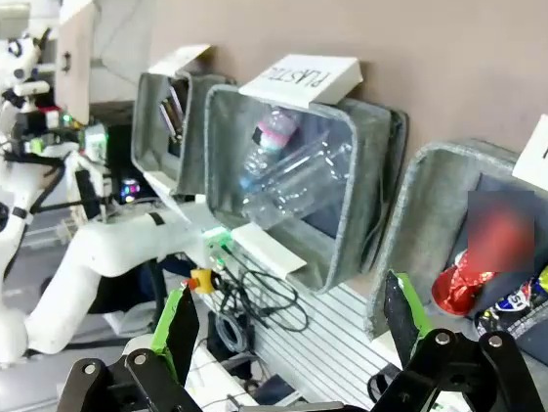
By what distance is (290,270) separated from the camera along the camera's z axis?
0.437 m

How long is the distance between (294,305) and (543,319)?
0.401m

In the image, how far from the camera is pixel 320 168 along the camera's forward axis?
0.464 meters

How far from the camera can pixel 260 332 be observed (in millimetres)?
681

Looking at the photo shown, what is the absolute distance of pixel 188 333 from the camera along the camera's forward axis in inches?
4.98

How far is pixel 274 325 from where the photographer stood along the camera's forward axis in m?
0.640

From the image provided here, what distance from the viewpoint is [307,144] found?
48.0cm

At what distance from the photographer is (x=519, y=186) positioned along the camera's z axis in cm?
29.7

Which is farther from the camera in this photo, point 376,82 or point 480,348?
point 376,82

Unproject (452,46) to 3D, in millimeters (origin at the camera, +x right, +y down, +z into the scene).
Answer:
(197, -177, 331)

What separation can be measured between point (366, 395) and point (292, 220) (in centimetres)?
29.8

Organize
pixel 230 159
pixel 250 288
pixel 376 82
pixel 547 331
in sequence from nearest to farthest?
pixel 547 331 < pixel 376 82 < pixel 230 159 < pixel 250 288

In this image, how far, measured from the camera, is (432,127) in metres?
0.369

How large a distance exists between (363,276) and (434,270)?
0.365 ft

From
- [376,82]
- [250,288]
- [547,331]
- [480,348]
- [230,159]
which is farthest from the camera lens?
[250,288]

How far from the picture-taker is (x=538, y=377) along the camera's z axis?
0.880 ft

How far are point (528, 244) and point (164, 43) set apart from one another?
96.6 centimetres

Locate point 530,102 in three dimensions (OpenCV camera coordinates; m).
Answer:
(0.254, -0.103, 0.276)

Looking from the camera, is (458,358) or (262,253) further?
(262,253)

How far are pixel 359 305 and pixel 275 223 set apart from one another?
0.172 metres

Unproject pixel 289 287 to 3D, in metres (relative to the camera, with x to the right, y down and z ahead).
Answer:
(0.026, 0.138, 0.594)

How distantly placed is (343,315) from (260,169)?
0.256m

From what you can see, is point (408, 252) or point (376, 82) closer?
point (408, 252)
